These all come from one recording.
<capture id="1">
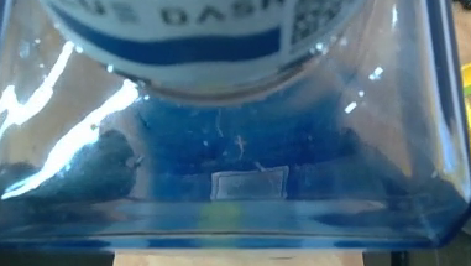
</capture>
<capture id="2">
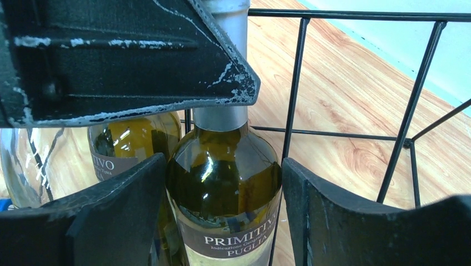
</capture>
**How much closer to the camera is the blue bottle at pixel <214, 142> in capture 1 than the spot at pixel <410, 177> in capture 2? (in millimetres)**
233mm.

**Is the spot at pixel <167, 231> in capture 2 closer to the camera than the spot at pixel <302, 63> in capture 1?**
No.

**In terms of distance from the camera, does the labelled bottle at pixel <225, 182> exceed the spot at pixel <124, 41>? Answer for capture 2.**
Yes.

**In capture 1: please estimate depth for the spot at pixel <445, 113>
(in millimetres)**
Approx. 78mm.

